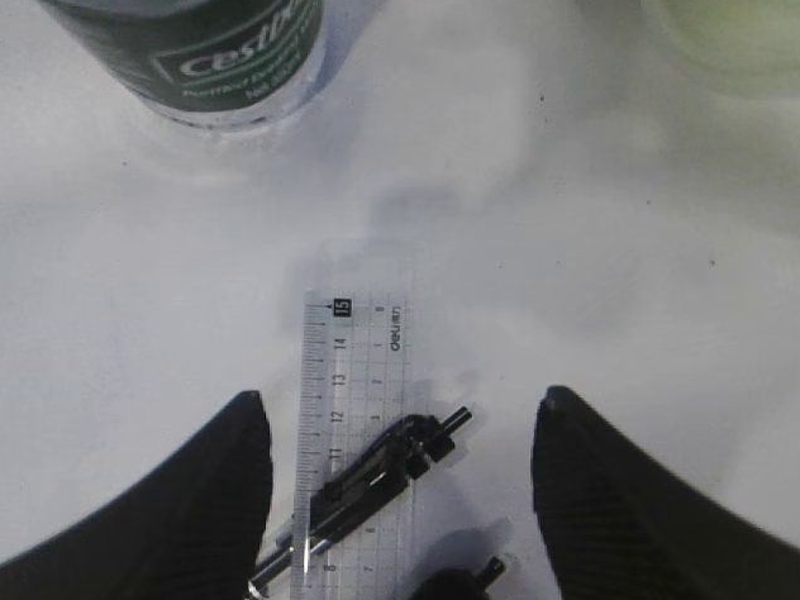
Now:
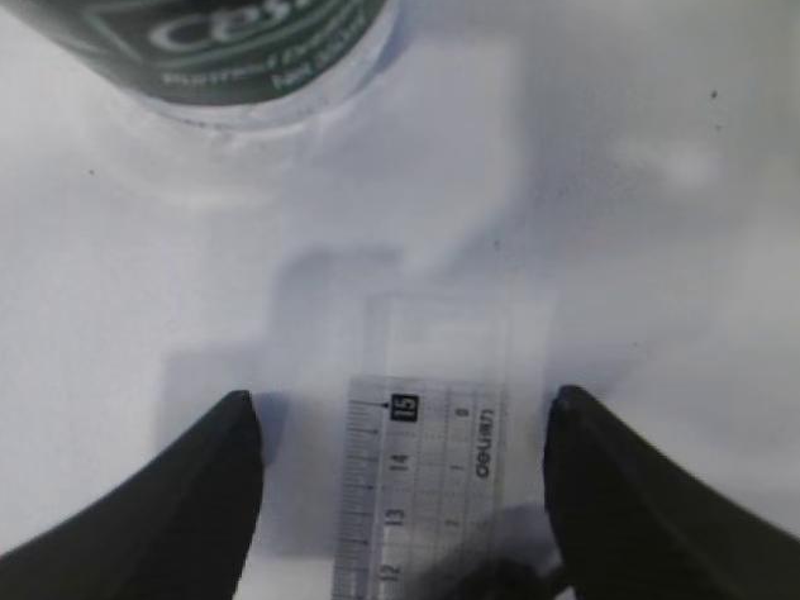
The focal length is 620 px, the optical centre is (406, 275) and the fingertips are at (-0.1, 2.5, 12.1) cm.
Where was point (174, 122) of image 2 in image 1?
[181, 125]
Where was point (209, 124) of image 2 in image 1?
[204, 125]
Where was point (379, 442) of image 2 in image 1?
[326, 331]
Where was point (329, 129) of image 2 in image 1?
[284, 132]
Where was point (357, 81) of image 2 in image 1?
[301, 95]
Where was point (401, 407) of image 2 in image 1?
[339, 307]
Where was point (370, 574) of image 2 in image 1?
[324, 418]
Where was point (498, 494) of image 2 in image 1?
[405, 361]
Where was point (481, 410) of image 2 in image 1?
[392, 307]
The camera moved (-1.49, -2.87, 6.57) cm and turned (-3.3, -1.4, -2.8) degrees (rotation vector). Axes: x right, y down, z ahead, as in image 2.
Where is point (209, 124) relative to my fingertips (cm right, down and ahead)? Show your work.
In image 1: (204, 125)
Lens distortion: small
Corrected for the turn = (204, 125) rotated by (3.3, 1.4, 2.8) degrees = (226, 78)
Disparity in y = 78 - 124 = -46 px
Pixels from centre = 78 - 275 = -197 px
Depth = (focal length * move down - pixels from centre * move ahead) / disparity = (620 * (-2.87) - (-197) * 6.57) / (-46) = (-1779.4 - (-1294.29)) / (-46) = -485.11 / (-46) = 10.5 cm
Right of the camera = (x - centre x) * depth / focal length = (209 - 406) * 10.5 / 620 = -3.3 cm
Down from the camera = (y - centre y) * depth / focal length = (124 - 275) * 10.5 / 620 = -2.6 cm
Offset = (right, down, depth) - fingertips = (-3.3, -2.6, 10.5) - (-0.1, 2.5, 12.1) = (-3.2, -5.1, -1.6) cm
Is that point where the fingertips would close? no
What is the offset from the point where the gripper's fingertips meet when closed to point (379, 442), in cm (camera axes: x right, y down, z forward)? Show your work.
In image 1: (326, 331)
Lens distortion: small
Corrected for the turn = (326, 331) rotated by (3.3, 1.4, 2.8) degrees = (340, 291)
Disparity in y = 291 - 442 = -151 px
Pixels from centre = 291 - 275 = 16 px
Depth = (focal length * move down - pixels from centre * move ahead) / disparity = (620 * (-2.87) - 16 * 6.57) / (-151) = (-1779.4 - 105.12) / (-151) = -1884.52 / (-151) = 12.5 cm
Right of the camera = (x - centre x) * depth / focal length = (379 - 406) * 12.5 / 620 = -0.5 cm
Down from the camera = (y - centre y) * depth / focal length = (442 - 275) * 12.5 / 620 = 3.4 cm
Offset = (right, down, depth) - fingertips = (-0.5, 3.4, 12.5) - (-0.1, 2.5, 12.1) = (-0.4, 0.9, 0.4) cm
Is that point where the fingertips would close? yes
